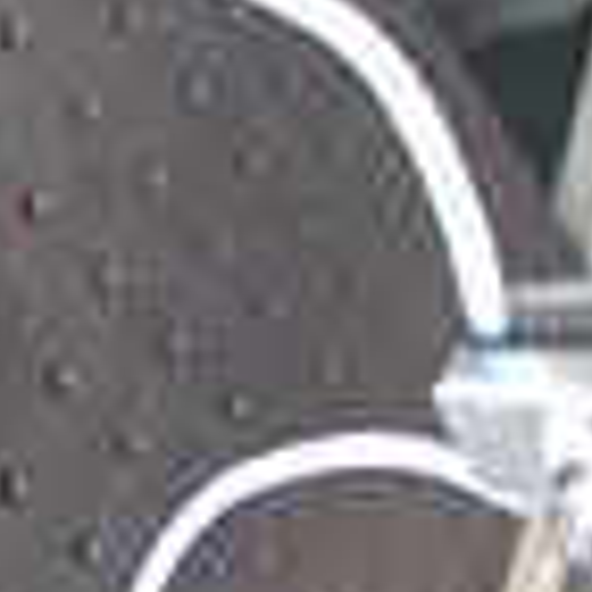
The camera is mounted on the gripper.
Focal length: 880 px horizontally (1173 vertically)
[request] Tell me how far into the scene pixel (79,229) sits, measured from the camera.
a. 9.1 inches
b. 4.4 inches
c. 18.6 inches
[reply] a
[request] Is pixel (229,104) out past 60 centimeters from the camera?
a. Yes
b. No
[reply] b
